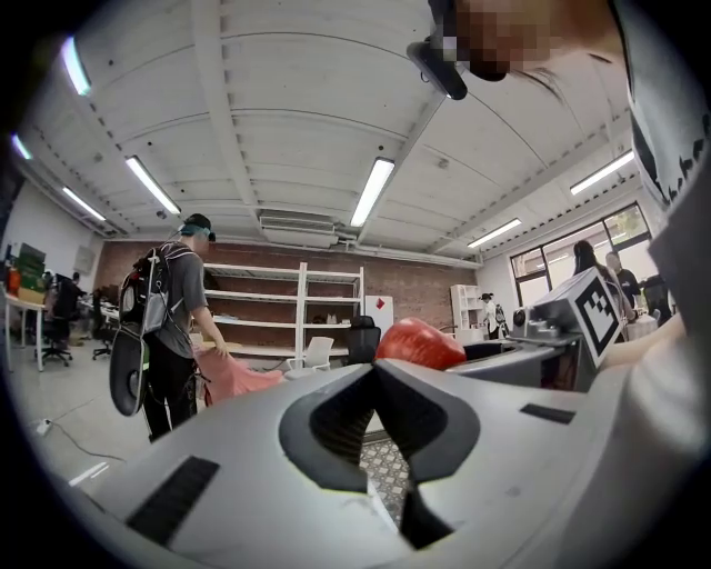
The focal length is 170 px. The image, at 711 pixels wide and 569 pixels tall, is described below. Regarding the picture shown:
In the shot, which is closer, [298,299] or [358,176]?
[358,176]

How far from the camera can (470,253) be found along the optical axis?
13.435ft

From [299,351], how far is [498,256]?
504.9cm

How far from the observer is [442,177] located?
5.938 feet

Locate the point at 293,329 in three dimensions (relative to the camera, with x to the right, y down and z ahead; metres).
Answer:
(-1.172, 0.787, 2.660)

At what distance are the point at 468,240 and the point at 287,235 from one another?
12.367 ft

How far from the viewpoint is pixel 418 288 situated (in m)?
3.680

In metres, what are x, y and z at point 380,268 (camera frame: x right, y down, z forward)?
(0.370, -0.314, 3.511)

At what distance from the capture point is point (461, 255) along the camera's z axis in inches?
165.42

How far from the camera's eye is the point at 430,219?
9.057 ft

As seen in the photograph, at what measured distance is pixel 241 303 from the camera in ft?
8.231

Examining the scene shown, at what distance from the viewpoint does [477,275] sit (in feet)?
14.302

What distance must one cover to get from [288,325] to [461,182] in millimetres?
3099

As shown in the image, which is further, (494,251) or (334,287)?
(494,251)

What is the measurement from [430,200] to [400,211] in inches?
20.12

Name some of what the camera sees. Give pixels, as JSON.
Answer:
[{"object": "apple", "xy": [419, 340]}]

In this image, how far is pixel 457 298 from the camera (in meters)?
3.791
